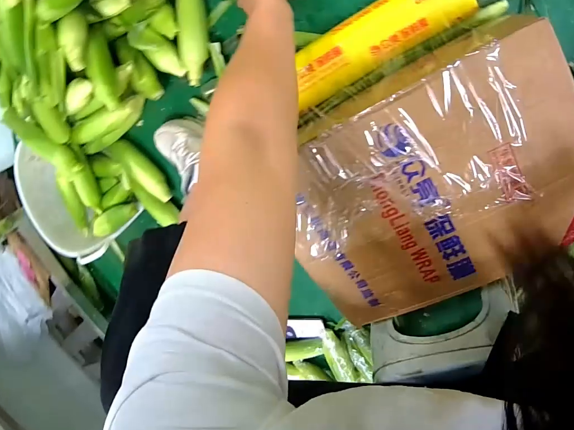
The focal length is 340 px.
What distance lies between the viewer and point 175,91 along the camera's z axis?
66.1 cm

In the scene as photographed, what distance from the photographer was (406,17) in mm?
390

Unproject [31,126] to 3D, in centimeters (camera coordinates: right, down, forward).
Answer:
(-63.5, -17.8, 64.3)

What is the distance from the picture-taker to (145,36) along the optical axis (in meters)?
0.559

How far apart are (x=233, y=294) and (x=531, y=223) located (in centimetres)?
38.4

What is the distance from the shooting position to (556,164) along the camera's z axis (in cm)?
31.0

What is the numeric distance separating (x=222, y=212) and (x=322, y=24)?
1.396 feet

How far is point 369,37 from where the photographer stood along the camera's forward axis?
1.387 feet

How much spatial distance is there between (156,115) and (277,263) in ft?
1.984

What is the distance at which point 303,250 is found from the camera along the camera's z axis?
0.482 m

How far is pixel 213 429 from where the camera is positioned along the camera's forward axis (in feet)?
0.438

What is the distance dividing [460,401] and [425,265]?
0.854 ft

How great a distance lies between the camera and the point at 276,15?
14.78 inches

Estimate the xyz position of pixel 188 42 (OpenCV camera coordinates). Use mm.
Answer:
(-185, -296, 538)

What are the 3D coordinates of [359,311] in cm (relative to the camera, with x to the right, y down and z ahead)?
(10.6, 15.0, 50.5)

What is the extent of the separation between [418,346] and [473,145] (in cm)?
31.0

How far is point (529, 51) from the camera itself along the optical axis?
25.7cm
